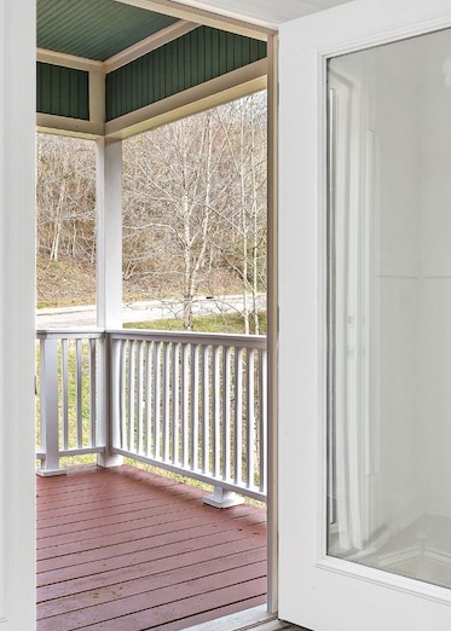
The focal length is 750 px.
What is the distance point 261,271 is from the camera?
607 cm

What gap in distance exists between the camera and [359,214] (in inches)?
98.9

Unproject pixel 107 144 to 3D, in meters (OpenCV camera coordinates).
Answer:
(-0.89, -1.29, 5.63)

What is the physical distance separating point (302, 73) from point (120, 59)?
125 inches

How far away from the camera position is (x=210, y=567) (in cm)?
339

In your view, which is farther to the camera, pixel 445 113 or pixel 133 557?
pixel 133 557

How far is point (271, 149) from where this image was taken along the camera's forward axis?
8.89 feet

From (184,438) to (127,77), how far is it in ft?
8.55

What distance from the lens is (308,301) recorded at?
2558 mm

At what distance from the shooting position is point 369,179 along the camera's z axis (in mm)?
2497

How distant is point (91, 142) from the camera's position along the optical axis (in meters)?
6.10

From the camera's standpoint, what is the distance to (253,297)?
6.10 meters

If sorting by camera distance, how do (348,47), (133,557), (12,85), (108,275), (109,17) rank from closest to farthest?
(12,85) → (348,47) → (133,557) → (109,17) → (108,275)

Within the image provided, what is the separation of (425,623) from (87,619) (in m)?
1.28

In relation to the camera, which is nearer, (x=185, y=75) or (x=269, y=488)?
(x=269, y=488)

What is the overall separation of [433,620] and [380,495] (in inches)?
17.0

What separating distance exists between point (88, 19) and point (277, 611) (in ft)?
12.0

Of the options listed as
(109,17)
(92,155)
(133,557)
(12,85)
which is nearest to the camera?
(12,85)

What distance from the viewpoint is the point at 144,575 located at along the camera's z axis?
3.30 metres

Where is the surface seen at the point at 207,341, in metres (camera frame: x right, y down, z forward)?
(-0.11, 0.16, 4.55)

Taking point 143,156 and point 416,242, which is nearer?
point 416,242

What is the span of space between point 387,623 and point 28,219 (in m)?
1.62

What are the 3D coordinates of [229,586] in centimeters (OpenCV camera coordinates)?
(2, 114, 315)
